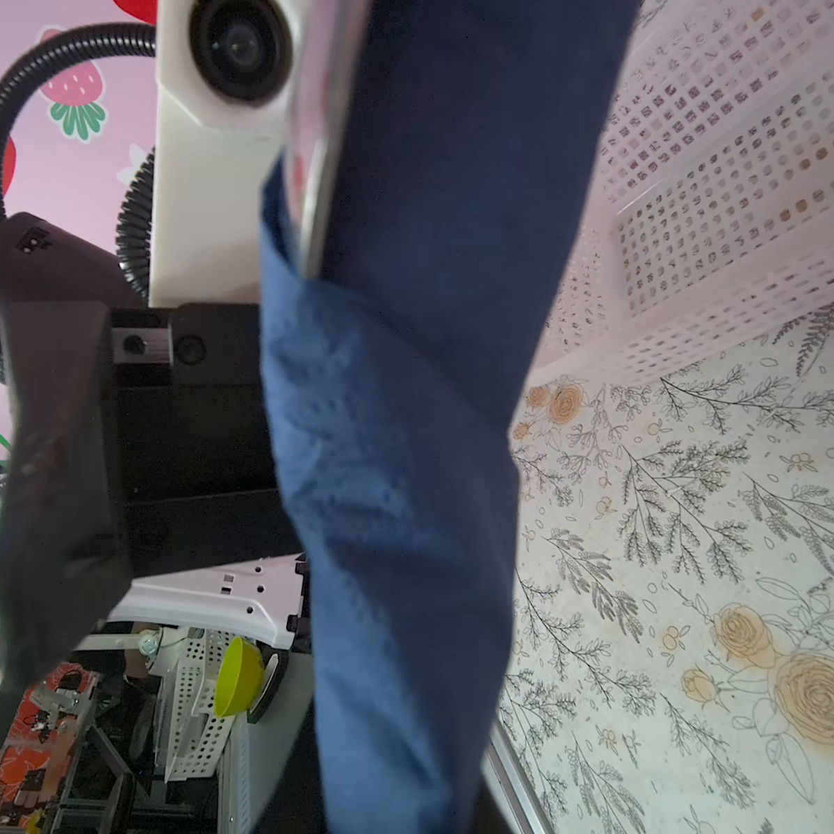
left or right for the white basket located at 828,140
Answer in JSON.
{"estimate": "right"}

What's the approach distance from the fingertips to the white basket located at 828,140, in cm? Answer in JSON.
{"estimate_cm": 30.4}

